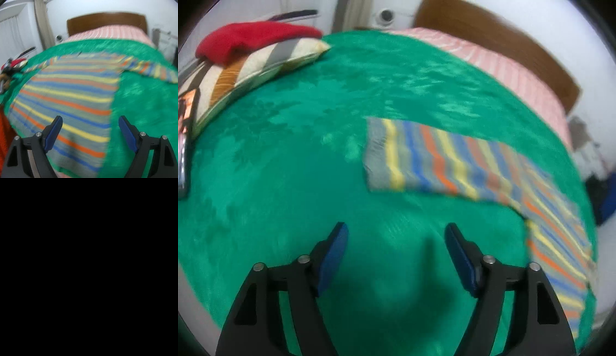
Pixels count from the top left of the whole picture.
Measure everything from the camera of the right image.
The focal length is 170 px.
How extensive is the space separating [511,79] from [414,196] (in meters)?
1.422

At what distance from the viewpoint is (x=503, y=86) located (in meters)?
0.693

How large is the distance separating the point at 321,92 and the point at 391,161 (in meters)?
0.166

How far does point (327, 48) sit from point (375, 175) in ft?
1.171

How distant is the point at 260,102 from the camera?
0.176 m

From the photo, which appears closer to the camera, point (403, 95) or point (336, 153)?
point (336, 153)

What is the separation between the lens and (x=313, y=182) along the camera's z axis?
5.61 inches

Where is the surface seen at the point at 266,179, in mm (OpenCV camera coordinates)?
(-124, -1, 128)

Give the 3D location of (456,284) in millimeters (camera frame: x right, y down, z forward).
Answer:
(55, 95, 126)

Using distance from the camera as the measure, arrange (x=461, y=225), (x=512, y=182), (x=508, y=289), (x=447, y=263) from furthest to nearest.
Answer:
(x=512, y=182) → (x=461, y=225) → (x=447, y=263) → (x=508, y=289)

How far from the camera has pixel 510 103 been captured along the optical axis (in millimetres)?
501

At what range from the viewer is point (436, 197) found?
17.0 cm

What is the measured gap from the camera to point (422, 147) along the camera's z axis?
186mm

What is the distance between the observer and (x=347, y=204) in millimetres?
141

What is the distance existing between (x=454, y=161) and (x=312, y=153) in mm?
157

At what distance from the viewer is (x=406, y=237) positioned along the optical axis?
0.140 metres

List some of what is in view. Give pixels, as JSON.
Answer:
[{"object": "red cloth", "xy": [249, 39]}, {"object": "striped pillow", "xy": [249, 77]}]

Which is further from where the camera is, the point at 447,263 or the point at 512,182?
the point at 512,182
